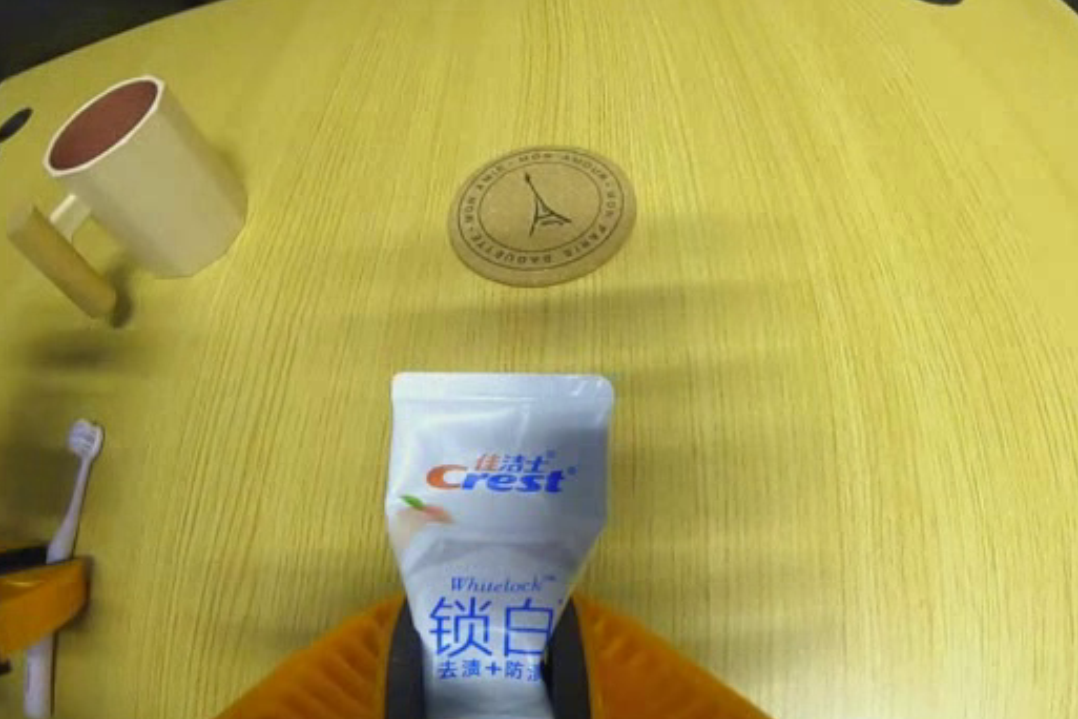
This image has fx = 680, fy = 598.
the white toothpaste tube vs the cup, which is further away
The cup

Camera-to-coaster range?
12.7 in

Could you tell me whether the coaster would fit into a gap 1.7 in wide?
No

